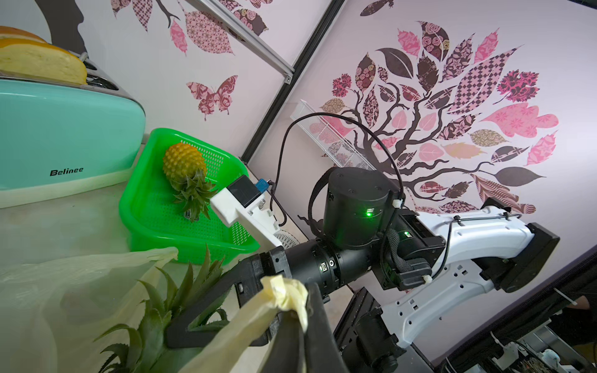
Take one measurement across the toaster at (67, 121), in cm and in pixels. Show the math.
Actual size ≈ 18.5 cm
Endpoints: (62, 82), (76, 193)
Size in pixels = √((76 - 62)² + (193 - 82)²) = 112 px
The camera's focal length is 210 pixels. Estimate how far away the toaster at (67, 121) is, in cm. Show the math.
Depth = focal length × actual size / size in pixels = 210 × 18.5 / 112 = 34.7 cm
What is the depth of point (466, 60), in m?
0.62
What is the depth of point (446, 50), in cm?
64.6
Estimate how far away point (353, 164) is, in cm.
78.3
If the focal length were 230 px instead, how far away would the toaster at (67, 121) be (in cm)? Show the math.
Depth = focal length × actual size / size in pixels = 230 × 18.5 / 112 = 38.0 cm
